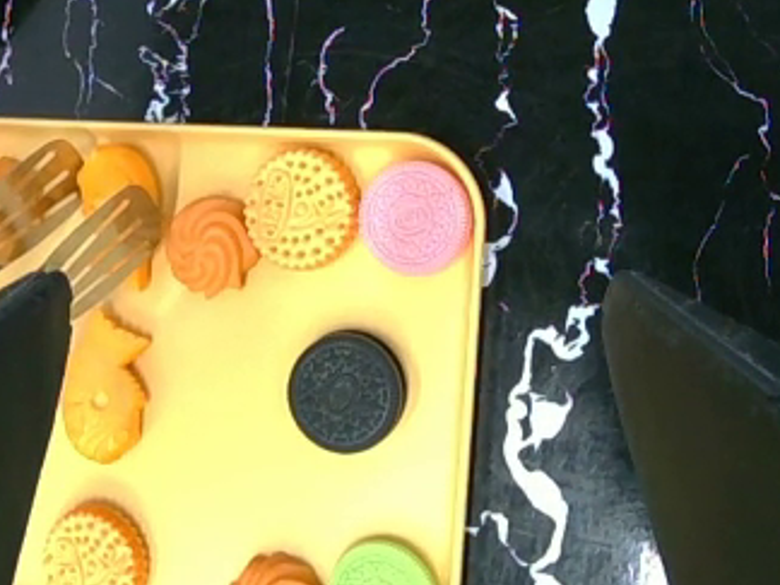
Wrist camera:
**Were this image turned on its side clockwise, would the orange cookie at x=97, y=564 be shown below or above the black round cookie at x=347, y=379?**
above

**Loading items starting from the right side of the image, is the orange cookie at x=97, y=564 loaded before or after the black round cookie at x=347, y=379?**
after

